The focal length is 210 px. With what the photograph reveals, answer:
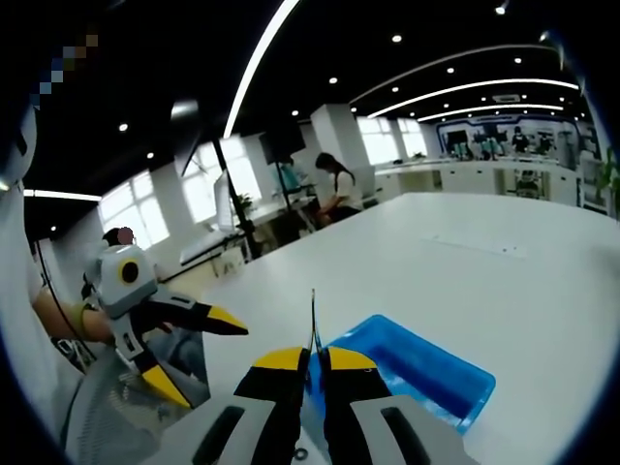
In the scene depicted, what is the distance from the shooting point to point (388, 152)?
5021 millimetres

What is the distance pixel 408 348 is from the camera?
185 mm

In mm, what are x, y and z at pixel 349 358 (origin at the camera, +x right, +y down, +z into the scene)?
(17, 52, 84)

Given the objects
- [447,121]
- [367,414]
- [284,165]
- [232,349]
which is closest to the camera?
[367,414]

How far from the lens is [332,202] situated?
2149mm

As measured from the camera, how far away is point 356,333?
0.716 ft

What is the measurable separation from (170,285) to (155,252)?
779mm

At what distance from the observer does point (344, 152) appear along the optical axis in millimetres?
3656

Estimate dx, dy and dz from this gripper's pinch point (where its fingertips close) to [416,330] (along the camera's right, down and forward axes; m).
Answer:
(0.140, 0.055, 0.117)

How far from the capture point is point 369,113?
455.0 centimetres

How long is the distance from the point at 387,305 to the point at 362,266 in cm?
16.0

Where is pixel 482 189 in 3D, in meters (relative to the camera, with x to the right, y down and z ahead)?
(1.985, -0.678, 1.699)

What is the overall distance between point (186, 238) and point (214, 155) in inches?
70.26

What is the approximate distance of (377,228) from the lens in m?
0.676

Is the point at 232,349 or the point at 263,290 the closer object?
the point at 232,349

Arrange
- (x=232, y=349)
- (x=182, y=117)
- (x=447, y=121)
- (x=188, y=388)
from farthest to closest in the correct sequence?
(x=447, y=121) → (x=182, y=117) → (x=232, y=349) → (x=188, y=388)

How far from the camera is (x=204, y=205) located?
11.832 ft

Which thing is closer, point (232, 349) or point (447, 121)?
point (232, 349)

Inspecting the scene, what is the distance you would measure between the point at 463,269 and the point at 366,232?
389mm

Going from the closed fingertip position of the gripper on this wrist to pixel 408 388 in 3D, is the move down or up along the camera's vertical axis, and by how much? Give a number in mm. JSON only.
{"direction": "down", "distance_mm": 91}

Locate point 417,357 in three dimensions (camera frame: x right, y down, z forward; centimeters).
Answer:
(11.1, 11.8, 17.4)

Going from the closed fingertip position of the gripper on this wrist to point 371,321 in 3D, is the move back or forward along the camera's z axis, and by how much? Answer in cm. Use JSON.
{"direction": "forward", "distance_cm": 9.9}

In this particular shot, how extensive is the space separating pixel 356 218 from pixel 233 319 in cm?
75.7

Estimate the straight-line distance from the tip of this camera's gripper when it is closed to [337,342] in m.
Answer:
0.099

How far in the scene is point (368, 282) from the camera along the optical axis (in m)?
0.397

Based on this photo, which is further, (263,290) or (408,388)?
(263,290)

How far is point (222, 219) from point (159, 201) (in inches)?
141.80
